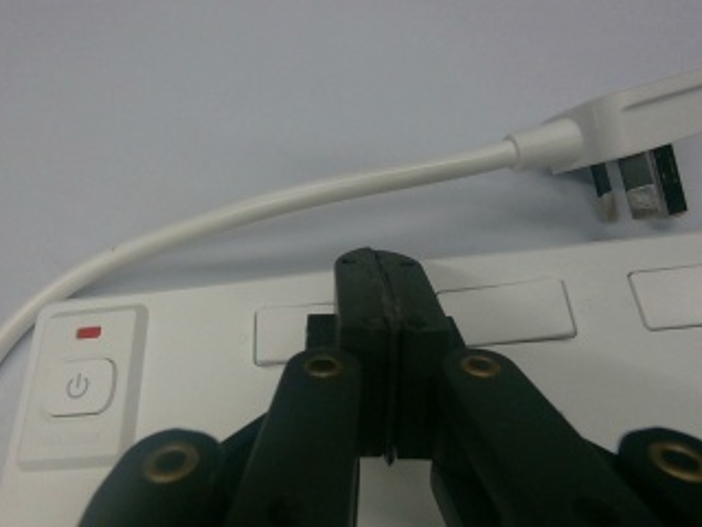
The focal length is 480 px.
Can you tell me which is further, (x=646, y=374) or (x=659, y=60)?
(x=659, y=60)

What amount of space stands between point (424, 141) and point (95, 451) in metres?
0.133

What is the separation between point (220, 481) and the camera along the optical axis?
0.187ft

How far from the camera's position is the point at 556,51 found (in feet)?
0.570

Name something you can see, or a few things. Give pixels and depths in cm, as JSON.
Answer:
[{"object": "power button", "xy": [80, 387], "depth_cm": 11.3}, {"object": "flat plug", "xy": [635, 126], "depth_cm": 11.7}]

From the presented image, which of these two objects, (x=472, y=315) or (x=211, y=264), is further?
(x=211, y=264)

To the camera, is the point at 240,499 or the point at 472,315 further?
the point at 472,315

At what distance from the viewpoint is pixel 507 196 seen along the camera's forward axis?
0.151 m

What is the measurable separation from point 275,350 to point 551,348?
0.063 m

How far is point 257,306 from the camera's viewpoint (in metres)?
0.119

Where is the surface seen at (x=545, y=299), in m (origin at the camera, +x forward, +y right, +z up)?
(0.111, 0.044, -0.008)

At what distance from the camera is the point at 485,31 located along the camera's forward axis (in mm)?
182

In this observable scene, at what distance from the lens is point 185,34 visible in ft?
0.669

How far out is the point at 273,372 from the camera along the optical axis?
0.112m

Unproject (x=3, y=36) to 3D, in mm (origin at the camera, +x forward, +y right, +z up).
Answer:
(221, -167, 109)

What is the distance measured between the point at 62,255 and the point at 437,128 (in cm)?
13.9

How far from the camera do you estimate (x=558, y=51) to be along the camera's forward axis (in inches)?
6.83

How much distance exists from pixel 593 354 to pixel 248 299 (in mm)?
81
